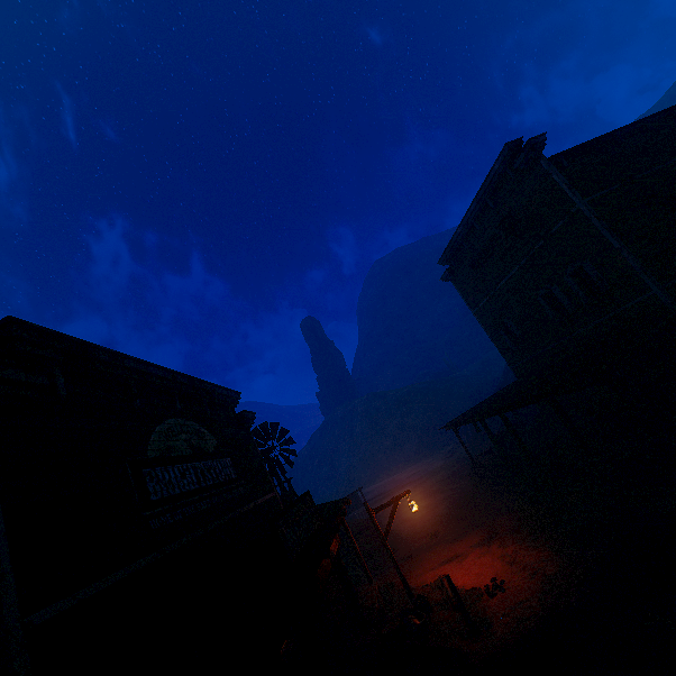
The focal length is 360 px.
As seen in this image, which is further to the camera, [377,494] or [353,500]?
[377,494]

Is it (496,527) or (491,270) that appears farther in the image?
(491,270)

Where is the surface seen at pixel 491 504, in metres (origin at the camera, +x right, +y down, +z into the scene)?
(7.19, 7.83, 17.00)

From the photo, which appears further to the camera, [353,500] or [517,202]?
[353,500]

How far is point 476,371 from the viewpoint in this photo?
2522 inches

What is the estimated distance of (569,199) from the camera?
13800mm

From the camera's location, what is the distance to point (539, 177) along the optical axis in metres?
14.6

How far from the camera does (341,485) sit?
59050 mm

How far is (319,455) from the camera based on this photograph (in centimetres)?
7476

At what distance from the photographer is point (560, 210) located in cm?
1435

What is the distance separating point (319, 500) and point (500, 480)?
4935cm

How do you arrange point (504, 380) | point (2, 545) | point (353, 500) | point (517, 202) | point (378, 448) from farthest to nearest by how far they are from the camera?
point (378, 448), point (504, 380), point (353, 500), point (517, 202), point (2, 545)

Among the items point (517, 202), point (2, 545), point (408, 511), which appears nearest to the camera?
point (2, 545)

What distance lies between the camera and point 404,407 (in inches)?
2260

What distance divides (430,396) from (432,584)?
1846 inches

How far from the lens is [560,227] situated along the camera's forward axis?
1464 cm

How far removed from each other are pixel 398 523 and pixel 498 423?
1865 centimetres

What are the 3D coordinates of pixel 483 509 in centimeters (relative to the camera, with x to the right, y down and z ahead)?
(681, 804, 1698)

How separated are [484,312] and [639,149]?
992 centimetres

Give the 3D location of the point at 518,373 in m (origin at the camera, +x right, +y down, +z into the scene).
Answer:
(10.58, 2.09, 21.29)

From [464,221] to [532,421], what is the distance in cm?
1581

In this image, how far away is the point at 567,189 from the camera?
13680 millimetres

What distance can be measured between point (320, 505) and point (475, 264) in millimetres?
15404
